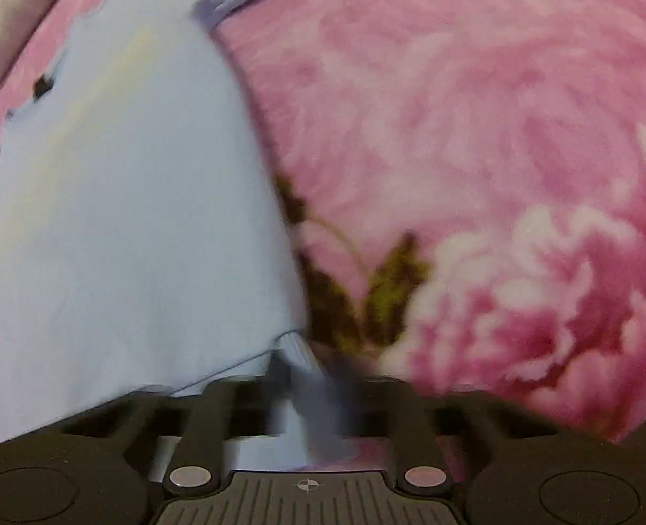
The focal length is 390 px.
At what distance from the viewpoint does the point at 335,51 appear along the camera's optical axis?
0.655ft

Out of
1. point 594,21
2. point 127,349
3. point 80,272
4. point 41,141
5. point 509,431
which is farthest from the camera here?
point 41,141

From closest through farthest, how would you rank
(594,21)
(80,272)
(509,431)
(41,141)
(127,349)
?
(509,431)
(594,21)
(127,349)
(80,272)
(41,141)

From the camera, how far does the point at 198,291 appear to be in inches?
7.40

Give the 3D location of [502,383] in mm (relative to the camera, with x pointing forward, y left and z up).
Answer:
(142, -70, -47)

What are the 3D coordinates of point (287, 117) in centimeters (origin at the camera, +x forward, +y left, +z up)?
(20.7, 1.8, 7.8)

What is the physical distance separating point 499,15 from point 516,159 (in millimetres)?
79

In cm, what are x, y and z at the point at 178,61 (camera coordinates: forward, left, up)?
(25.1, 10.2, 14.4)

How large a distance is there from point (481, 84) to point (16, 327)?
1.407 feet

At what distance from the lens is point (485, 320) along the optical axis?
0.484ft

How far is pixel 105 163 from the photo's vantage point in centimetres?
27.9

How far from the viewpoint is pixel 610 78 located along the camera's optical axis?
131 mm

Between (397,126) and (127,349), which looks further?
(127,349)

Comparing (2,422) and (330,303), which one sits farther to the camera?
(2,422)

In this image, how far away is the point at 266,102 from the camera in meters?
0.215

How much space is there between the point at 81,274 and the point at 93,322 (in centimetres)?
4.2

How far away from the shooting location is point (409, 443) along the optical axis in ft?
0.220

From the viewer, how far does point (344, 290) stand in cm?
17.6

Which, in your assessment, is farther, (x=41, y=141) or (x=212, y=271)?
(x=41, y=141)

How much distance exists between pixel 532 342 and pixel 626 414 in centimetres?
5.6

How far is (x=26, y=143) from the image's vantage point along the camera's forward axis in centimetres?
40.4

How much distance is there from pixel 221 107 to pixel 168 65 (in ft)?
0.273

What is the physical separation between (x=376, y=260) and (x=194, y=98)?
160 millimetres
